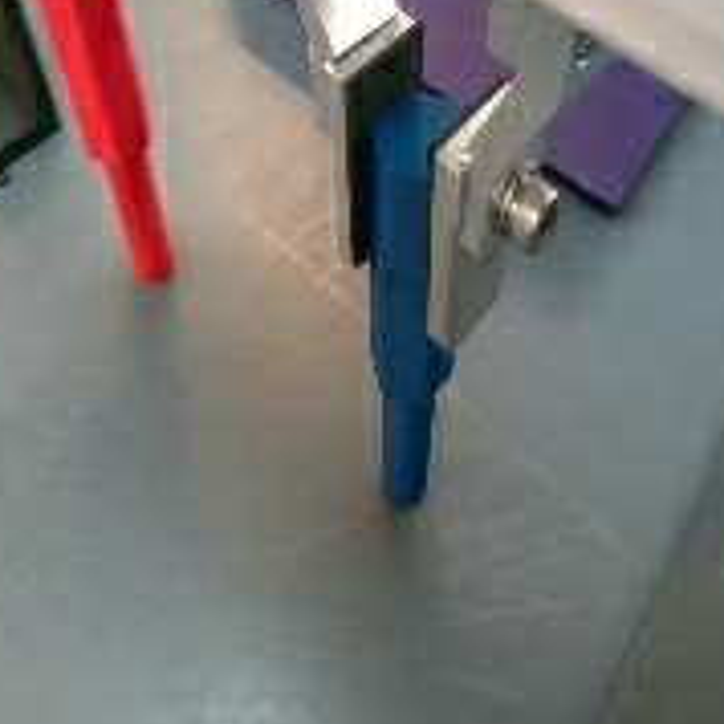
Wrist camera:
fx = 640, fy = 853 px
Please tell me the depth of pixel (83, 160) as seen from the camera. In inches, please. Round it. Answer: 11
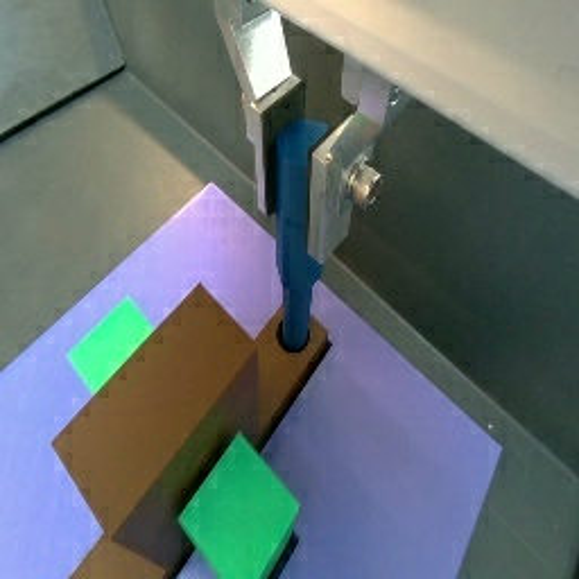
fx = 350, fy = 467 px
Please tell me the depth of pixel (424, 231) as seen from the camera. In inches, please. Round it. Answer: 10
